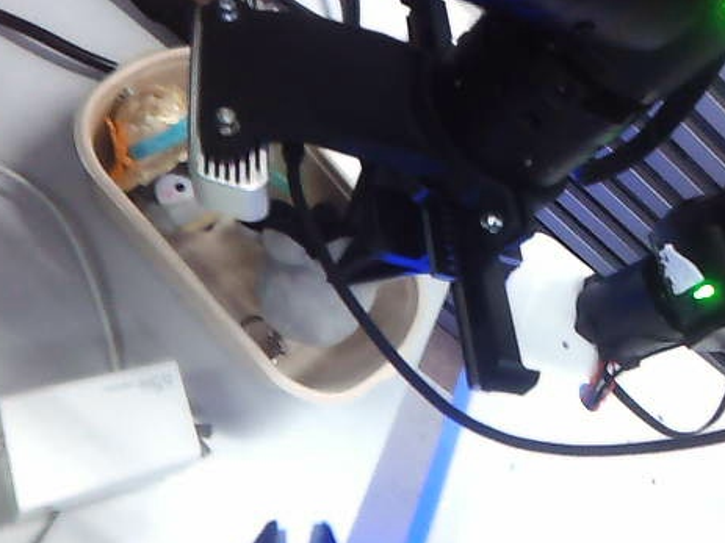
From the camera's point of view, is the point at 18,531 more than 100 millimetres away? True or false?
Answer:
true
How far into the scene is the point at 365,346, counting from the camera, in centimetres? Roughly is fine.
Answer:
37 centimetres
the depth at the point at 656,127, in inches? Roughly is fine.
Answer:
8 inches
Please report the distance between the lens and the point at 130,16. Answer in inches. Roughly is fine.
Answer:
16 inches
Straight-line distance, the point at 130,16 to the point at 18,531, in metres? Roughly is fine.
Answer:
0.27 metres
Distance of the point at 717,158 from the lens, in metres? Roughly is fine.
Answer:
0.92 metres
